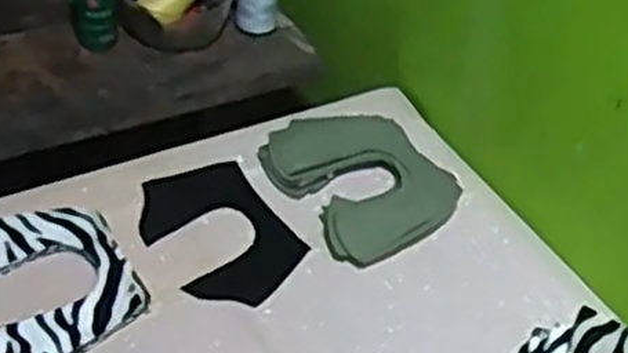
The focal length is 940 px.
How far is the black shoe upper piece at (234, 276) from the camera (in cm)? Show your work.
Opposite edges: (151, 179), (261, 305)
Actual size ≈ 14.7 cm
Size in pixels = sqrt((261 - 151)^2 + (305 - 179)^2) = 167 px
Depth = focal length * actual size / size in pixels = 940 * 14.7 / 167 = 82.7 cm
